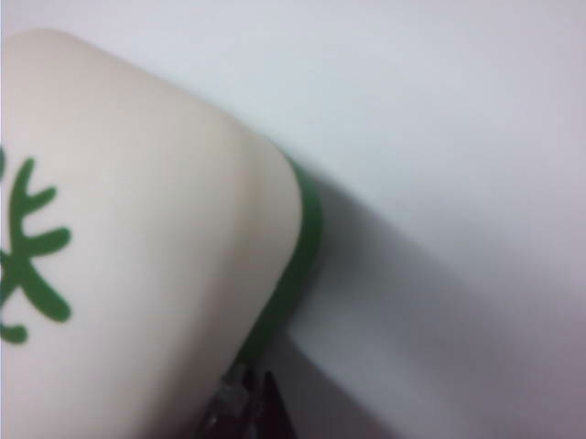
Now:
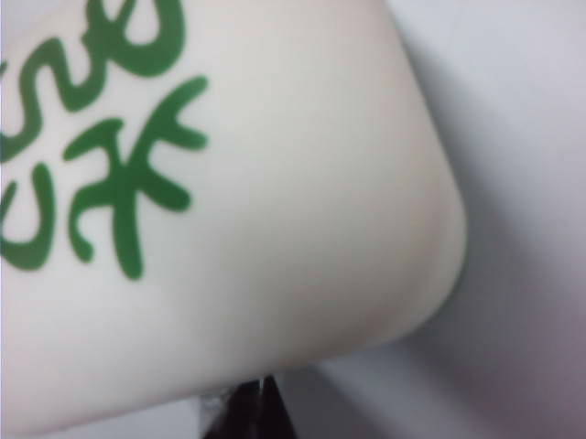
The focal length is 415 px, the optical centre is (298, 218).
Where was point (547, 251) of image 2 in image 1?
out of view
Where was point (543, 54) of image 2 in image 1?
out of view
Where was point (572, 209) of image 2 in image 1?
out of view
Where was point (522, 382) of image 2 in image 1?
out of view
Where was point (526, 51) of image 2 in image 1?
out of view
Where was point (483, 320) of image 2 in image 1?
out of view
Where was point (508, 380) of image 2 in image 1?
out of view
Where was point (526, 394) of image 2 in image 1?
out of view
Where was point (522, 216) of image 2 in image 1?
out of view
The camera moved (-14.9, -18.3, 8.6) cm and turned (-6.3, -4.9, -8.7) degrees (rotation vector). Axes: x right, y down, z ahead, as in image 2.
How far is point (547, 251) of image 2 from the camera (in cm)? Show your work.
Match in image 1: out of view, so can't triangulate
Depth: about 9.9 cm
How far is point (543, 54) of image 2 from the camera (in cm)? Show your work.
Match in image 1: out of view, so can't triangulate
Depth: about 10.3 cm
